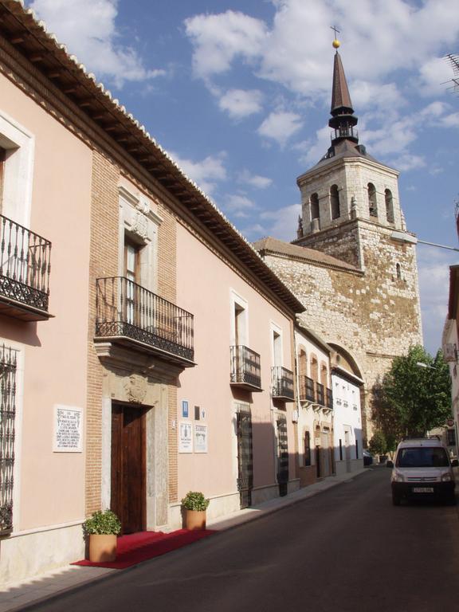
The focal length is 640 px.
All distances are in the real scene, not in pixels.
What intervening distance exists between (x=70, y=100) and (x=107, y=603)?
22.4 ft

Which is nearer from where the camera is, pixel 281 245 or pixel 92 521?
pixel 92 521

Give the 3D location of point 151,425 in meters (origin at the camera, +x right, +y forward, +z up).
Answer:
(-1.42, 11.48, -2.15)

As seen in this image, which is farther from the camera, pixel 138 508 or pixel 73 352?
pixel 138 508

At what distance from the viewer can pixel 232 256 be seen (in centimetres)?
1675

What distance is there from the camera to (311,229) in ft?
160

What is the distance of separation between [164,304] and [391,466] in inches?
324

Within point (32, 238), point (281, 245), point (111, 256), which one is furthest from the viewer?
point (281, 245)

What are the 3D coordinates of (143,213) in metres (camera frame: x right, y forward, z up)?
(-1.58, 11.61, 1.69)

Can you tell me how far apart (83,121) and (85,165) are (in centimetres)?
66

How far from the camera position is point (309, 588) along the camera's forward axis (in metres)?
6.68

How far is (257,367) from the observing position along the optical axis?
1741 cm

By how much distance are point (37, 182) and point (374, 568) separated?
6.55 metres

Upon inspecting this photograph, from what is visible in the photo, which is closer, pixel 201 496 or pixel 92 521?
pixel 92 521

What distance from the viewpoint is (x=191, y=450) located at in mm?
12883

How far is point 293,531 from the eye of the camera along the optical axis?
38.2 ft

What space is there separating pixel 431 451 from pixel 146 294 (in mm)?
9154

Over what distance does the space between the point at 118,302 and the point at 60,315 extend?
1.59 m

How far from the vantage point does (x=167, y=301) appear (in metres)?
11.6

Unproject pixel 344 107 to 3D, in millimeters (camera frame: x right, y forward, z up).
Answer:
(9561, 52875, 16442)

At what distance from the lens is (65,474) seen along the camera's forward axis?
8516 mm

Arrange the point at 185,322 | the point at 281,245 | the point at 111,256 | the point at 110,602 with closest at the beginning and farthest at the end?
the point at 110,602, the point at 111,256, the point at 185,322, the point at 281,245

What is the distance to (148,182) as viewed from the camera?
1192 cm
